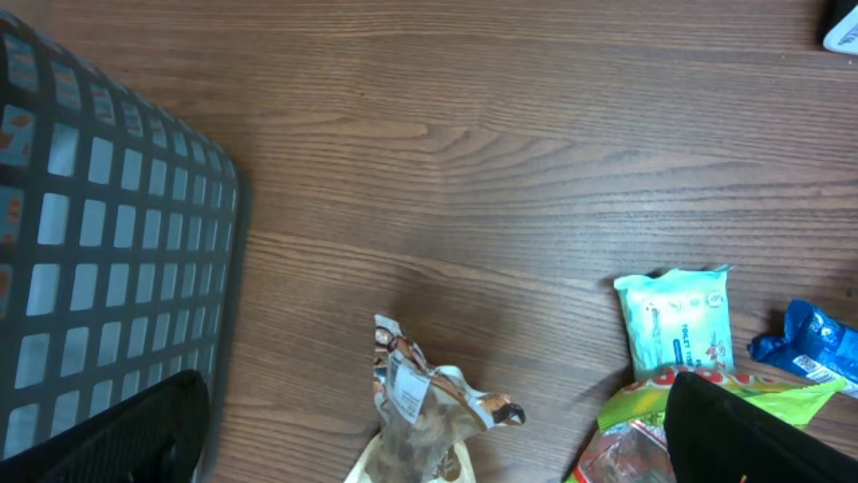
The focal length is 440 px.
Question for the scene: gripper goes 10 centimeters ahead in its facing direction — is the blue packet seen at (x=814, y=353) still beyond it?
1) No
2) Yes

2

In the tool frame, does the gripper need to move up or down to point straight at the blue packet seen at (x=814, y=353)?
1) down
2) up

1

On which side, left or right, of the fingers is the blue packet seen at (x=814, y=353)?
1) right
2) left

1

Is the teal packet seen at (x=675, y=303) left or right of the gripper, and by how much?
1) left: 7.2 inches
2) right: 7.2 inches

2

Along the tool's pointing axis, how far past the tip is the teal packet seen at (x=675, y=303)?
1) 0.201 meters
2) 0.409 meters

1

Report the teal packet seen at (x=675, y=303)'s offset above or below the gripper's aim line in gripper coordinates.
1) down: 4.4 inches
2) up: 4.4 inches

1

